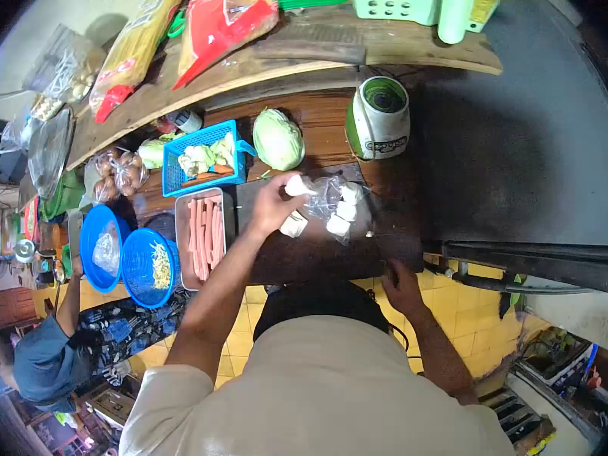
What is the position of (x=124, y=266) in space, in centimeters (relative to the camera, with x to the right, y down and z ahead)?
(-56.9, 11.4, 57.5)

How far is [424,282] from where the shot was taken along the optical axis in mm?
1379

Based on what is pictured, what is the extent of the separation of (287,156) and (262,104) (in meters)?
0.256

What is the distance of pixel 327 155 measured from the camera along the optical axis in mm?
642

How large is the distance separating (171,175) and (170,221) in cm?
16.0

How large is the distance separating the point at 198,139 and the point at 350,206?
48.5 centimetres

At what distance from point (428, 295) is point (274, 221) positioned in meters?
1.399

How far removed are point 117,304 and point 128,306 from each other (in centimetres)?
6.2

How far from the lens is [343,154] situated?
2.099 ft

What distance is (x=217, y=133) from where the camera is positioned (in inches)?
24.03

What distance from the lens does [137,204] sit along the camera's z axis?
2.324 ft

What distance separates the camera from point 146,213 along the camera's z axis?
2.343 feet

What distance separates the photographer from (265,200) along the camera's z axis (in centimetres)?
43.0

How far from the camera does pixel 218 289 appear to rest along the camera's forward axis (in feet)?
1.228

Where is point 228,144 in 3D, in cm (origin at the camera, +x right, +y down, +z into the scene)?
(-20.6, -23.0, 59.0)

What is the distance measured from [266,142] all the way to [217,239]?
287mm

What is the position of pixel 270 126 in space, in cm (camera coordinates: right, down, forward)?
(-8.5, -26.1, 55.3)

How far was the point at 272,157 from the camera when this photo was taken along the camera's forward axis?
1.915ft
